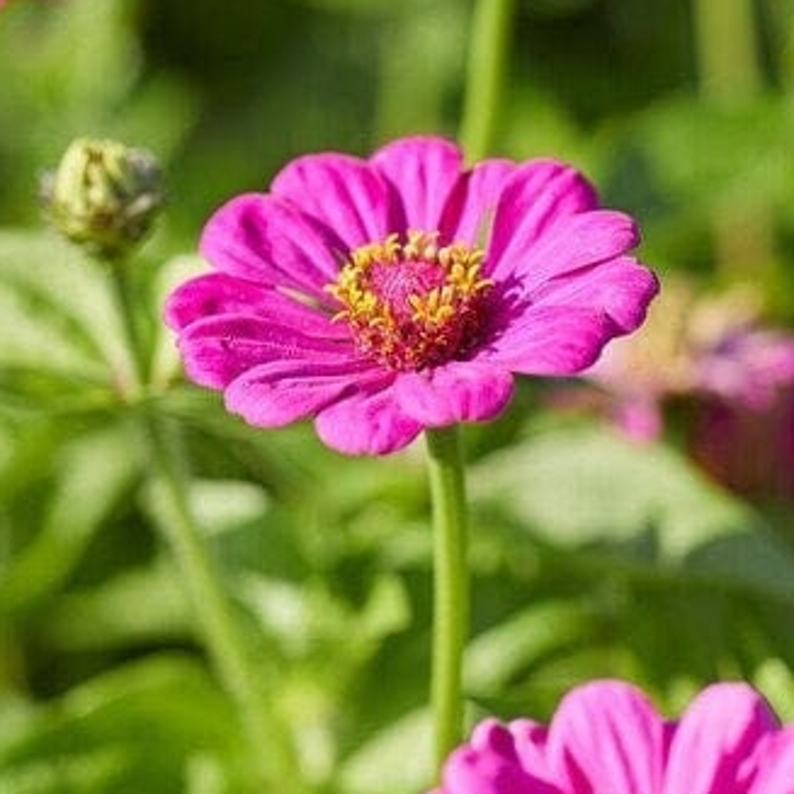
> Is it the point at (574, 457) or the flower disc florets at (413, 299) that's closer to the camera?
the flower disc florets at (413, 299)
> The flower disc florets at (413, 299) to the pink zinnia flower at (404, 292), how far?
0.2 centimeters
> How much distance separates the camera from the pink zinnia flower at (404, 292)?
51.4 centimeters
> Would the point at (49, 397) be farther from the viewpoint than the point at (23, 137)? Answer yes or no.
no
> Using depth, how far is the point at (574, 457) from the point at (202, 61)?
32.5 centimeters
> i need the depth for the point at (202, 61)
93.1 centimeters
> Any idea how far the point at (49, 397) is from the point at (23, 137)?
22.4 centimeters
